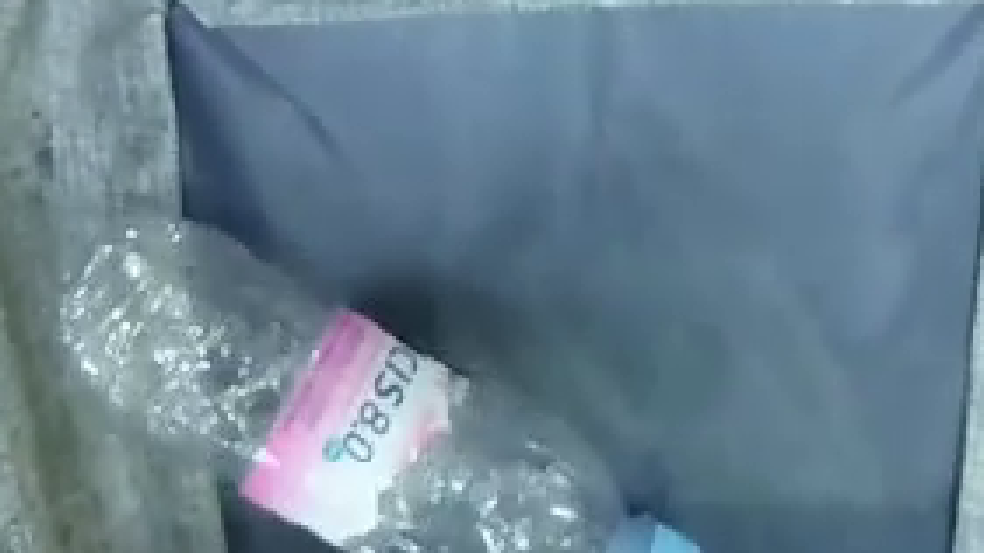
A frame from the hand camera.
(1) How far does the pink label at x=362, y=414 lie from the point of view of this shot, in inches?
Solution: 11.2 inches
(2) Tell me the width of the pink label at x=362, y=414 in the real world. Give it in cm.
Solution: 3.0 centimeters
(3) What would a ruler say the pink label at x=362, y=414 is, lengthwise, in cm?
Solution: 4.9 centimeters
